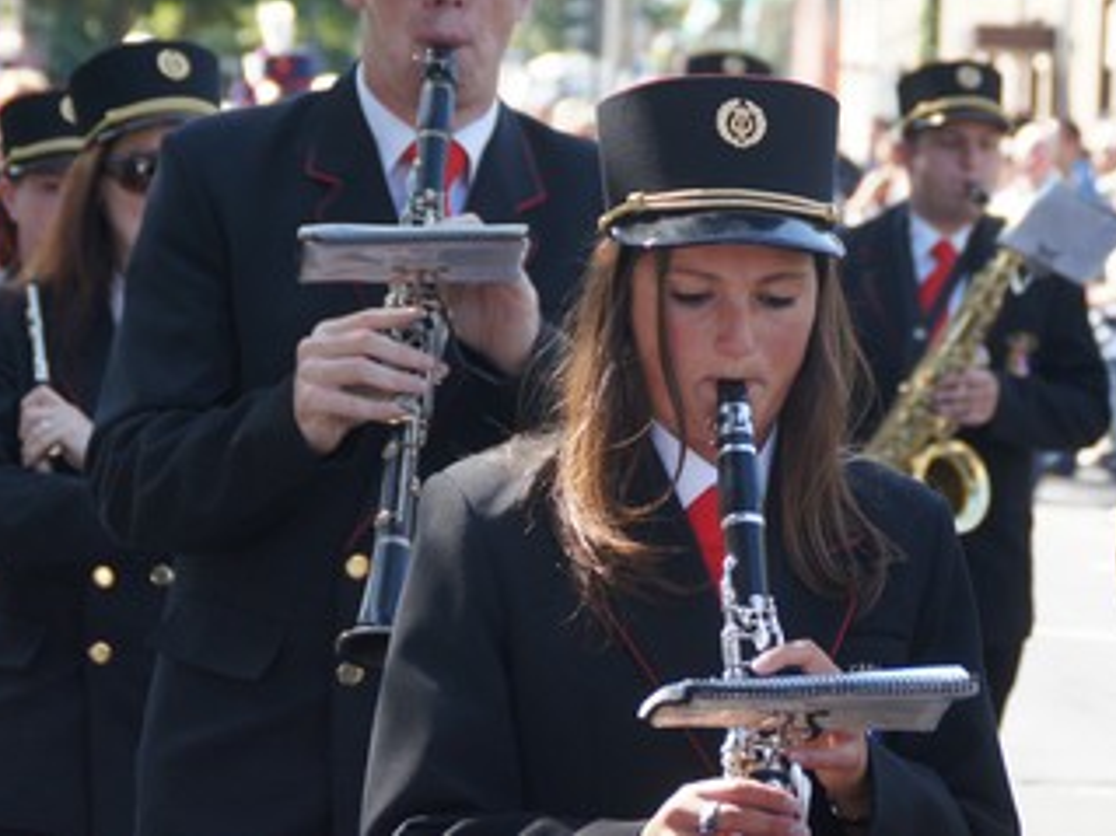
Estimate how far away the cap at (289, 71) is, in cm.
1850.0
